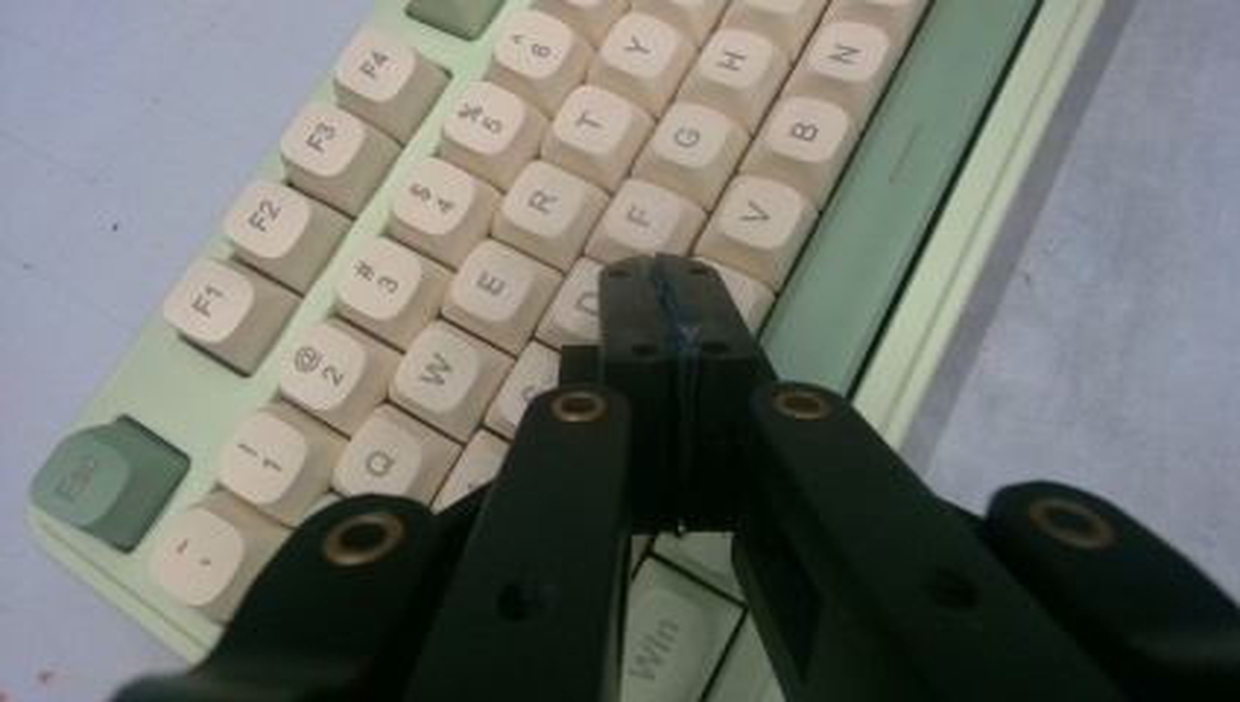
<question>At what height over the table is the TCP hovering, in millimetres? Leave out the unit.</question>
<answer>33</answer>
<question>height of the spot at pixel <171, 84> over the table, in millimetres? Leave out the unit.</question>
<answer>0</answer>
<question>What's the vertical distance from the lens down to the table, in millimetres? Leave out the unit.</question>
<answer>134</answer>
